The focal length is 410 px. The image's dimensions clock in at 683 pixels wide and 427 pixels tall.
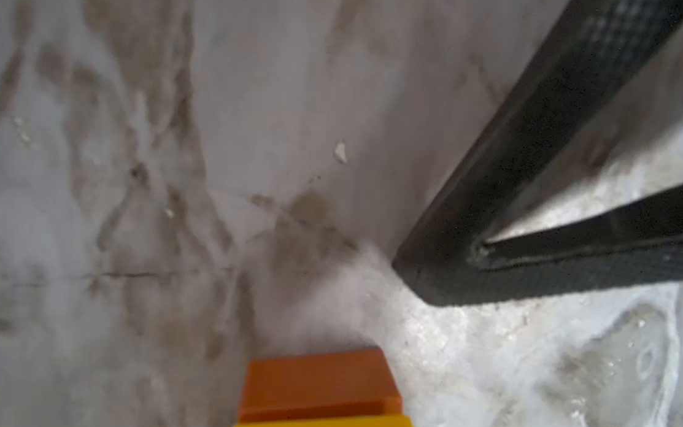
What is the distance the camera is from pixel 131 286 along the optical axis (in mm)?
86

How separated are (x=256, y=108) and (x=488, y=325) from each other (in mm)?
68

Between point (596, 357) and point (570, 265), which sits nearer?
point (570, 265)

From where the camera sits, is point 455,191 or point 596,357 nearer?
point 455,191

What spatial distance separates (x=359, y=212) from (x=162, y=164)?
0.040 m

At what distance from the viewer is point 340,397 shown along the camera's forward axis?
0.074 m

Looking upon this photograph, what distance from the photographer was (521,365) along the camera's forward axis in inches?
3.89

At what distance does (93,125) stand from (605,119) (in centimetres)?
10.2

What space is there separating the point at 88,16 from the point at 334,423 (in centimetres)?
8.0

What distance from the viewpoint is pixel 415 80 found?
85mm

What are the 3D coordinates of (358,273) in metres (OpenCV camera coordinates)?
(0.004, 0.013, 0.090)

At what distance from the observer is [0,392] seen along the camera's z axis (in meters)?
0.087

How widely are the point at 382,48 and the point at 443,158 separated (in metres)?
0.023

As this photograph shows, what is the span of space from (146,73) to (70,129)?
1.8 centimetres

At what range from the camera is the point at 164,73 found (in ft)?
0.264

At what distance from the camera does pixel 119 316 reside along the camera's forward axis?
8.7cm

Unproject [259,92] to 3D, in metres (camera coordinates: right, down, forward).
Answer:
(-0.016, -0.021, 0.083)

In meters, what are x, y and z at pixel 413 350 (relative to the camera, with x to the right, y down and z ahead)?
(0.017, 0.031, 0.095)

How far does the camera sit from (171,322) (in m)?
0.088

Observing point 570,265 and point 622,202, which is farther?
point 622,202

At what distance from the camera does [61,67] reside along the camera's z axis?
7.8 centimetres
